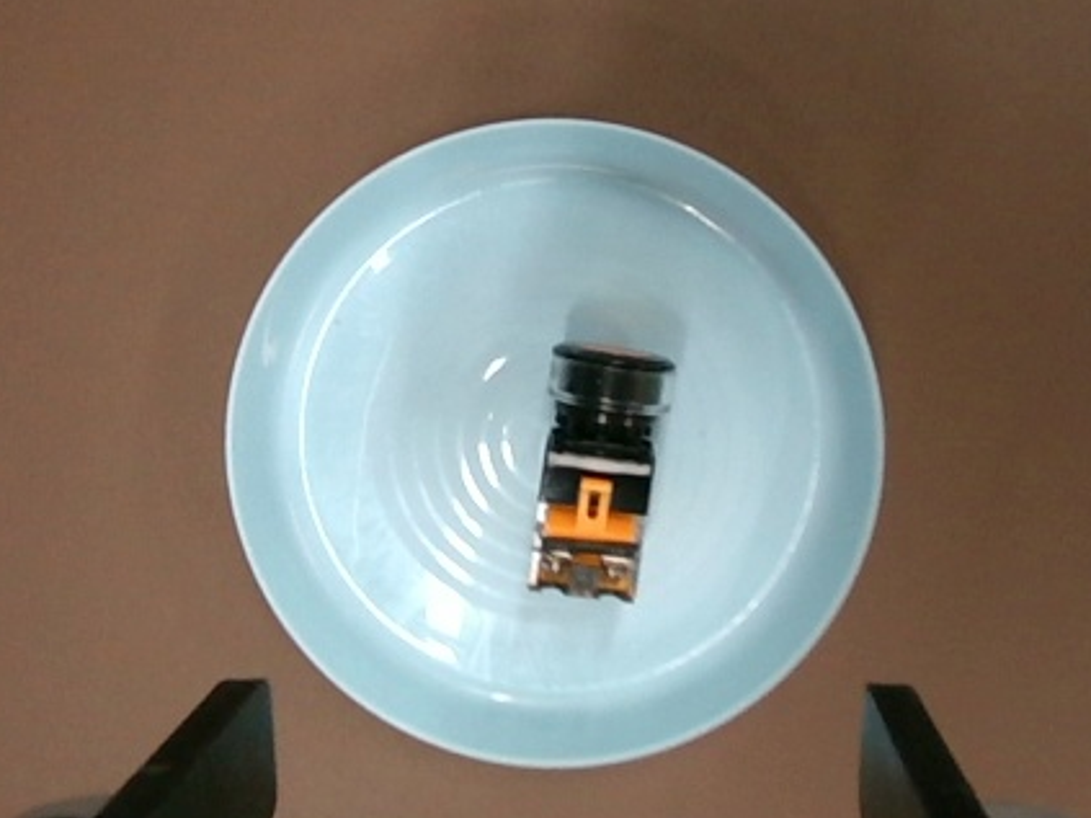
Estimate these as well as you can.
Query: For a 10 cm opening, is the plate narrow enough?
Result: No.
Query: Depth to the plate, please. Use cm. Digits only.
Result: 29.5
